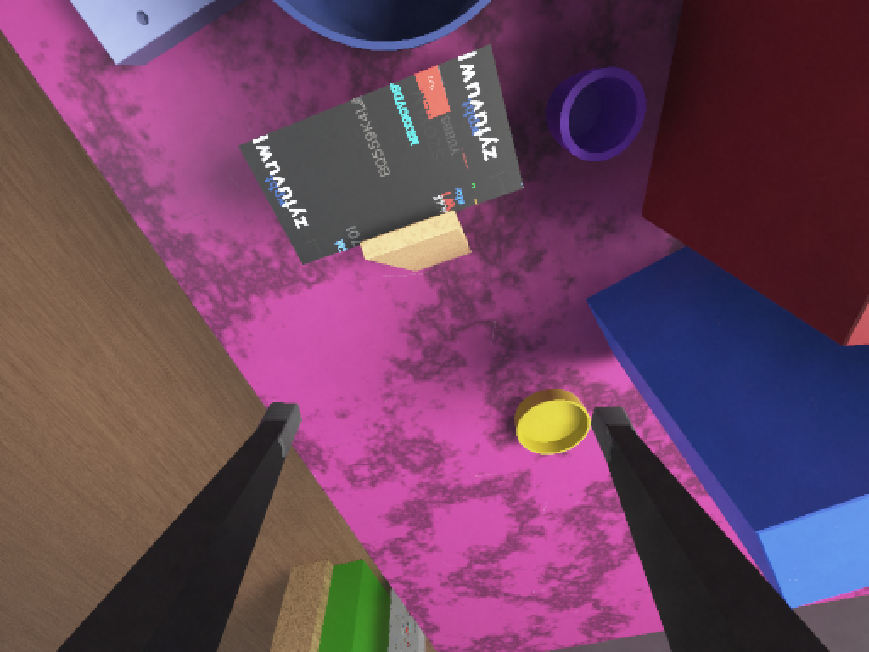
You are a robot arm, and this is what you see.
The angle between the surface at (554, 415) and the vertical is 90°.
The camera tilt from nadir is 31°.
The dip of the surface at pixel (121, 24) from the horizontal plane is 0°.
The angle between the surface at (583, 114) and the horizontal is 0°.
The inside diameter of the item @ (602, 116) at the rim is 4.0 cm.
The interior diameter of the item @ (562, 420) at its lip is 6.8 cm.
